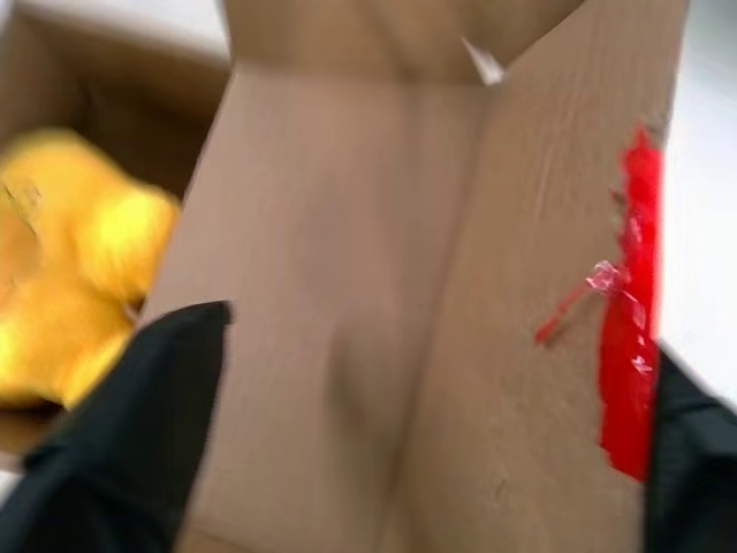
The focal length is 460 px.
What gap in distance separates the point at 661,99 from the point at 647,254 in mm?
27

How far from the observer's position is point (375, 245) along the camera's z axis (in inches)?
5.76

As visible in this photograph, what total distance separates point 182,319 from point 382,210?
82 mm

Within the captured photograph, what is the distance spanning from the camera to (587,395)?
0.069 metres

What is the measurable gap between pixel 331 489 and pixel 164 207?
115 millimetres

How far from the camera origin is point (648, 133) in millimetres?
71

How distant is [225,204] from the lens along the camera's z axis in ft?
0.481

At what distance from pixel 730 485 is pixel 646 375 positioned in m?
0.016

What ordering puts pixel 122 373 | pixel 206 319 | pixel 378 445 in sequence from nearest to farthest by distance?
pixel 122 373
pixel 206 319
pixel 378 445

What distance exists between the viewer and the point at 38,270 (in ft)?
0.530

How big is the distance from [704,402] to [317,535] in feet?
0.344

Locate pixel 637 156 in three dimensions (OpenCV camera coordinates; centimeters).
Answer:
(4.4, -1.8, 7.1)

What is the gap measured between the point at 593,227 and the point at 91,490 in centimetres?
8.4

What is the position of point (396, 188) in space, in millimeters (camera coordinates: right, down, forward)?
(12, -27, 148)

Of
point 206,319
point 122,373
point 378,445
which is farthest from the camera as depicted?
point 378,445

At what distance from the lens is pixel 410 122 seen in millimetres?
151

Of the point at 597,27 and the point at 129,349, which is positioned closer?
the point at 129,349

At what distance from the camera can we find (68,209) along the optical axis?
16.7 cm

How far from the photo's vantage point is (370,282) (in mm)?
144

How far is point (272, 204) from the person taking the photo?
14.9cm

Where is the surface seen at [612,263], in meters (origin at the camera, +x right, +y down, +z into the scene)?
(0.040, -0.001, 0.071)

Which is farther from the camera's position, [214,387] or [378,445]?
[378,445]
